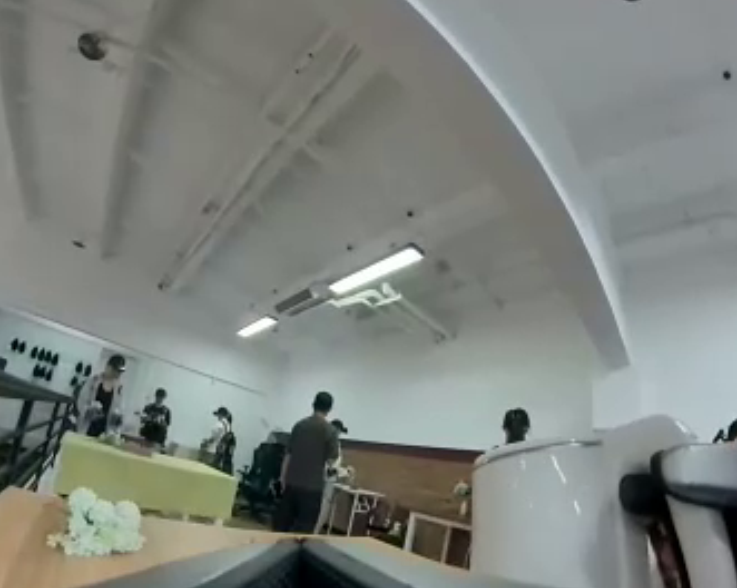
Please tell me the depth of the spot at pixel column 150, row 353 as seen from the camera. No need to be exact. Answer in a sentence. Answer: The distance between the lens and the spot at pixel column 150, row 353 is 520 cm.
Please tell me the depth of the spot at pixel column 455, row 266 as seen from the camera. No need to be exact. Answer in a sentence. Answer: The distance between the lens and the spot at pixel column 455, row 266 is 352 cm.
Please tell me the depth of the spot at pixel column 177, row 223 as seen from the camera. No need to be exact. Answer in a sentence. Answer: The distance between the lens and the spot at pixel column 177, row 223 is 437 cm.
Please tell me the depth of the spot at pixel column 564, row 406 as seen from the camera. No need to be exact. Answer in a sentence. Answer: The distance between the lens and the spot at pixel column 564, row 406 is 313 cm.
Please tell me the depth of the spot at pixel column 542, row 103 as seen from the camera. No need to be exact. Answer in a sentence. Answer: The distance between the lens and the spot at pixel column 542, row 103 is 202 cm.
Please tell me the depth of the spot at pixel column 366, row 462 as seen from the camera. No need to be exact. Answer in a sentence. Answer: The distance between the lens and the spot at pixel column 366, row 462 is 445 cm.
